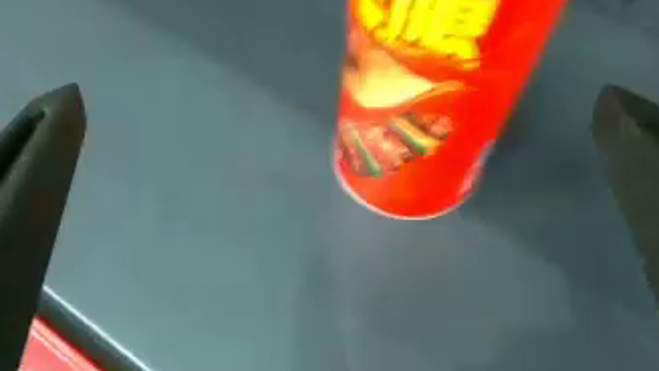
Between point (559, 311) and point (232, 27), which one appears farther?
point (232, 27)

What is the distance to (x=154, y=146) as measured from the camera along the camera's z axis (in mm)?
308

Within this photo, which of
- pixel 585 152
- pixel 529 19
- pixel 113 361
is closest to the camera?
pixel 529 19

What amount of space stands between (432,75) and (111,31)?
0.209m

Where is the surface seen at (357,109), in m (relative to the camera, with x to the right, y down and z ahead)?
(0.011, -0.027, 0.244)

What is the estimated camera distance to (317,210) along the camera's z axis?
298 mm

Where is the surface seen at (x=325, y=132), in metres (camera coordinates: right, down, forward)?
(-0.001, -0.025, 0.320)

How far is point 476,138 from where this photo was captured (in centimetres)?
23.9

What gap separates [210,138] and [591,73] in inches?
7.74

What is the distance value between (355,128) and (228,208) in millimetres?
76

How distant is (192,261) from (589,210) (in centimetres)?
17.7

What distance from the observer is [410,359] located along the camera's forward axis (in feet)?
0.875

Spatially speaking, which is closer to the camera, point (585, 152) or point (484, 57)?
point (484, 57)

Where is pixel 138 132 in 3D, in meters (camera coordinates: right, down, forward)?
(-0.091, -0.025, 0.312)

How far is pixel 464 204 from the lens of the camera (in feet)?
0.997

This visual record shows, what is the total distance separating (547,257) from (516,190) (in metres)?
0.033

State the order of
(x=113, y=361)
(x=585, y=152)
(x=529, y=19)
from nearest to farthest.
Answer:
(x=529, y=19), (x=113, y=361), (x=585, y=152)

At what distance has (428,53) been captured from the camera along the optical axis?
0.196m

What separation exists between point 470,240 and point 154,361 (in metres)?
0.141

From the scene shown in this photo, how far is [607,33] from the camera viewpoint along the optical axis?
1.182 ft

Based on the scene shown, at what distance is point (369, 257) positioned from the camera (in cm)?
28.7

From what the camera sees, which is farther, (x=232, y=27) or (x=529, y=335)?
(x=232, y=27)

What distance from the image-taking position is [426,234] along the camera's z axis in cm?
29.5
